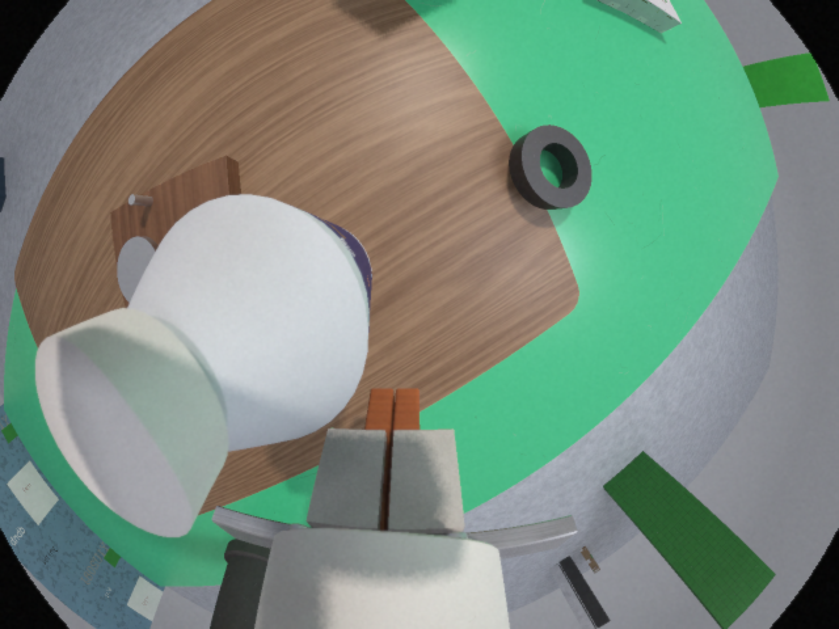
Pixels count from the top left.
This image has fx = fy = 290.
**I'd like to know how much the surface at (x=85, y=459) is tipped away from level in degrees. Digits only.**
0

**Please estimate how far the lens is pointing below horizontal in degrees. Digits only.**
73

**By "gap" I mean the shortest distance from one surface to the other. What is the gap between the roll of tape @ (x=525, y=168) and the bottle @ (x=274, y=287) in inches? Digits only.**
4

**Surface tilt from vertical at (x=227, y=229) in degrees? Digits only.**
33

